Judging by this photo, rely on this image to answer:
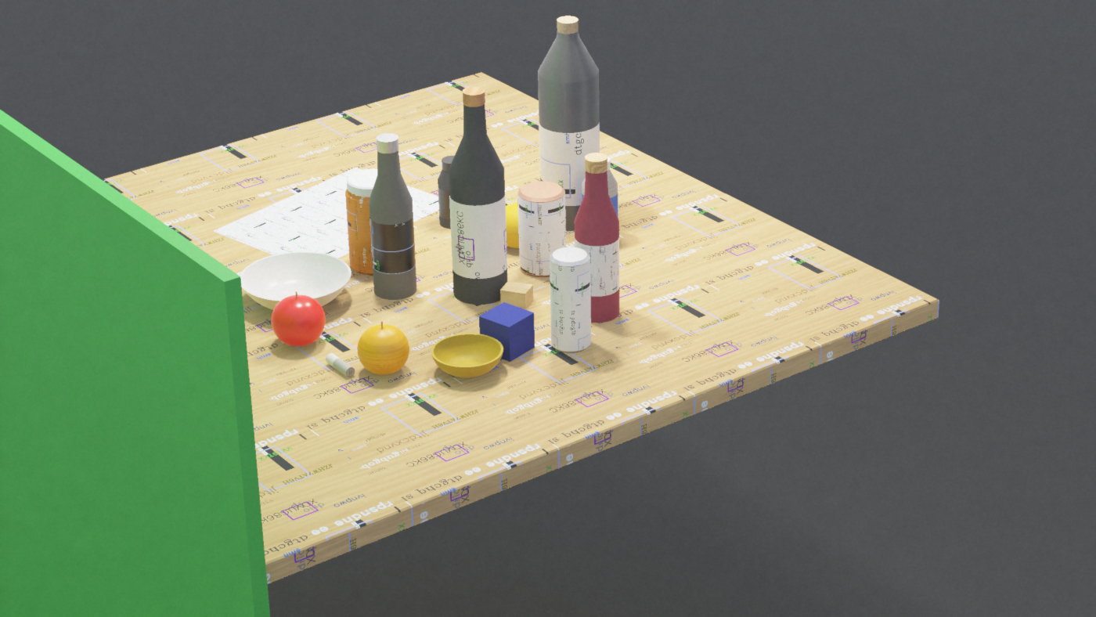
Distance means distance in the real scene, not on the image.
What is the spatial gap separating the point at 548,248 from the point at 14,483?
2.639ft

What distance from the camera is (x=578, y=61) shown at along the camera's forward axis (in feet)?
11.08

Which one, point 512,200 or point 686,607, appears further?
point 686,607

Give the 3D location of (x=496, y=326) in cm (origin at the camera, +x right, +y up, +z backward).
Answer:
(-6.7, -2.4, -311.5)

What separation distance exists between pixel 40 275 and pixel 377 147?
1.666 feet

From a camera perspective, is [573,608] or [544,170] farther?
[573,608]

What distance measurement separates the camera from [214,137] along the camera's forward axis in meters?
5.89

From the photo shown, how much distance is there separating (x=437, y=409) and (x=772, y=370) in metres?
0.45

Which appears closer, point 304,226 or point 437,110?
point 304,226

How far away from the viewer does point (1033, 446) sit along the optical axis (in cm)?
448.1

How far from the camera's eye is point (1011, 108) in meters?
5.96

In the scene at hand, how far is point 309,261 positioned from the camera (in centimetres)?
334.1

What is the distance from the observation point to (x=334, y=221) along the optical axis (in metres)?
3.52

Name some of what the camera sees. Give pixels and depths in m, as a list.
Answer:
- battery (340, 365): 3.099 m
- bowl (295, 276): 3.336 m

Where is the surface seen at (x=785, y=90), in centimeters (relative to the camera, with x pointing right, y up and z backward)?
(61.0, 56.0, -609.7)

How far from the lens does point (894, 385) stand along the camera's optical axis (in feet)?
15.43

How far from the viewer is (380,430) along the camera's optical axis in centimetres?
297.0

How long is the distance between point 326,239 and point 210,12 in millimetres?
3368
